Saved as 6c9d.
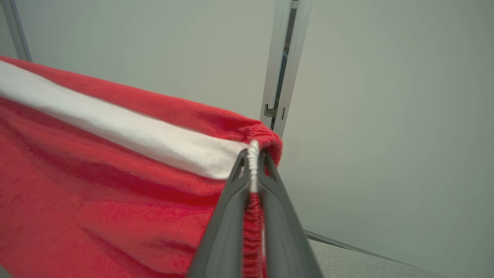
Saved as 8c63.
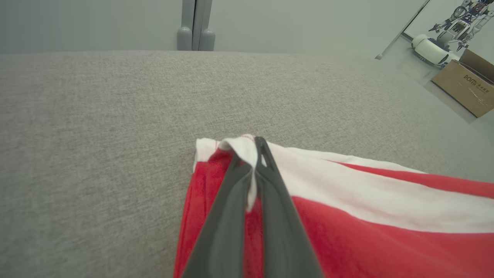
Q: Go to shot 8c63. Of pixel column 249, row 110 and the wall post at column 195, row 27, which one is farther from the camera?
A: the wall post at column 195, row 27
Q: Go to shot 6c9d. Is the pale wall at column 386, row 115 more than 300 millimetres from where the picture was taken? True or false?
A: true
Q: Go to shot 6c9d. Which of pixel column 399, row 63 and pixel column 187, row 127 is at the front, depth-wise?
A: pixel column 187, row 127
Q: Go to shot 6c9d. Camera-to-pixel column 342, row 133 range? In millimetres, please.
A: roughly 528 millimetres
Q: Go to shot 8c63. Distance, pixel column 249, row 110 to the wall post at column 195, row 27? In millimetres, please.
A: roughly 471 millimetres
